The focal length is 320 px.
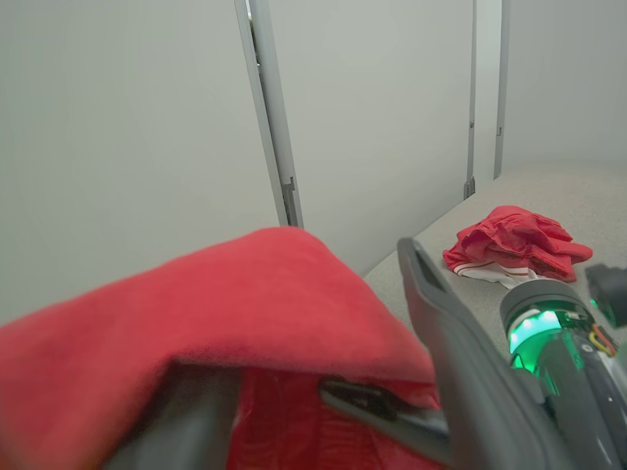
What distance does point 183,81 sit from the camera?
579 mm

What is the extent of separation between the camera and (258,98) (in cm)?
68.4

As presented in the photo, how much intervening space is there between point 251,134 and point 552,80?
1.127 meters

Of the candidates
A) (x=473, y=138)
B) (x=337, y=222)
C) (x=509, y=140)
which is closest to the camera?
(x=337, y=222)

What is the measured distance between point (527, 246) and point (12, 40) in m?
0.761

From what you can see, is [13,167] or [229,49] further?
[229,49]

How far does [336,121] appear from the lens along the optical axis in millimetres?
842

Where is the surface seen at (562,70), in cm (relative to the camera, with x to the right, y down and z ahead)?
(88.9, -59.3, 101.3)

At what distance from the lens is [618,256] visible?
482 mm

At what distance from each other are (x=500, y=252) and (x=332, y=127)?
0.545 meters

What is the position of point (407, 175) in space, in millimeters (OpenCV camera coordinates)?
(345, -219, 1131)

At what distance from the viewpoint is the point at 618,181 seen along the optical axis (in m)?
0.811

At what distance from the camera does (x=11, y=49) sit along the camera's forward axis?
0.426 m

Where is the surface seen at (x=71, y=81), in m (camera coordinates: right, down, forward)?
(-0.350, -0.222, 0.478)

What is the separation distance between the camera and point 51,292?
1.703ft

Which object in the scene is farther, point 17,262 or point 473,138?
point 473,138

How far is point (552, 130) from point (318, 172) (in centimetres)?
97.1

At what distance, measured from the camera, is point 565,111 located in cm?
104.8

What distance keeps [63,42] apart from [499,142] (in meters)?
1.438

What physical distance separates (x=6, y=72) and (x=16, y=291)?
30.2cm

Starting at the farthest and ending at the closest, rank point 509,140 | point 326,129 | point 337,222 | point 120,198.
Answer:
point 509,140, point 337,222, point 326,129, point 120,198

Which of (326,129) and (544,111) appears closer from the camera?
(326,129)

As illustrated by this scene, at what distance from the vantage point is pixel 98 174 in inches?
20.75
